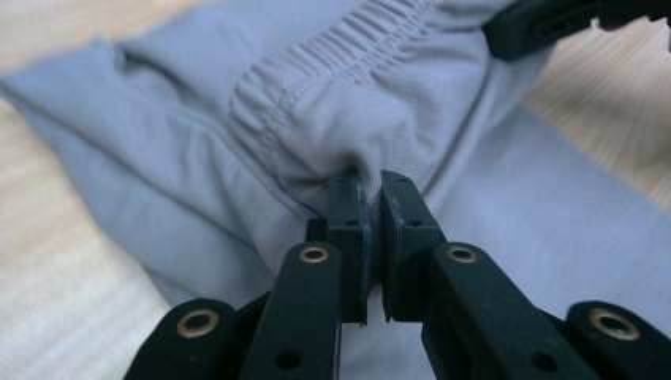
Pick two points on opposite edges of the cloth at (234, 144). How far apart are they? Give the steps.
True size ≈ 28.8 cm
Edge pixels: (40, 133), (596, 167)
Size in the image = √((596 − 40)² + (167 − 133)²) = 557 px
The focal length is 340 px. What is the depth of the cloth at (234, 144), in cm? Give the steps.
Distance = focal length × true size / size in the image = 340 × 28.8 / 557 = 17.6 cm
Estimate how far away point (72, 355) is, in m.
0.12
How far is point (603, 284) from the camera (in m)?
0.16
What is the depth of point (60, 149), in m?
0.15
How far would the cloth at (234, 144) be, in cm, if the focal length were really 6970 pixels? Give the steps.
Distance = focal length × true size / size in the image = 6970 × 28.8 / 557 = 360.4 cm
